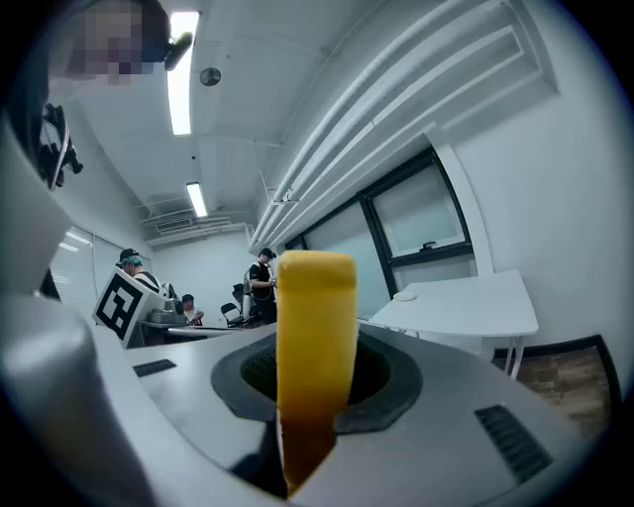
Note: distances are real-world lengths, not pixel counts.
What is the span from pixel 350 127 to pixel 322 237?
1.77m

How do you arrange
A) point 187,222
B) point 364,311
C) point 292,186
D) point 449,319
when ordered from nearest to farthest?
point 449,319 → point 292,186 → point 364,311 → point 187,222

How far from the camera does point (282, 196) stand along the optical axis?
1.62m

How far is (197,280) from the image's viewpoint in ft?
10.47

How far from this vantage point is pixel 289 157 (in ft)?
6.58

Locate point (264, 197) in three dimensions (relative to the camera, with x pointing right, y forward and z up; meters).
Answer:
(-1.231, 3.135, 1.205)

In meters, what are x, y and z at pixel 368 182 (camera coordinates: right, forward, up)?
(0.498, 1.412, 0.701)

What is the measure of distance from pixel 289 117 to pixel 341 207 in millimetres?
1500

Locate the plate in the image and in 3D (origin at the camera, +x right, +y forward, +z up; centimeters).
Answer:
(405,296), at (58.3, 90.8, -30.5)

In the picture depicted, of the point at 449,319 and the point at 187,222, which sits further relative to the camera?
the point at 187,222

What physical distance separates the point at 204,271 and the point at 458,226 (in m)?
4.80

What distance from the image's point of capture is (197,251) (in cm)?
332.4

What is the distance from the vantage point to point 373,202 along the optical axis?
1.56 metres

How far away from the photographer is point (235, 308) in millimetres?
3168

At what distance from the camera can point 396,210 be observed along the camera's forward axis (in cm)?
138.2

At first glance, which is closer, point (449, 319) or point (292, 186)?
point (449, 319)

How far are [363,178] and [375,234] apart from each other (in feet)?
1.97

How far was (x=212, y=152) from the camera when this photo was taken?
5.874 ft

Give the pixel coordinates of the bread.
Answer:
[315, 328]
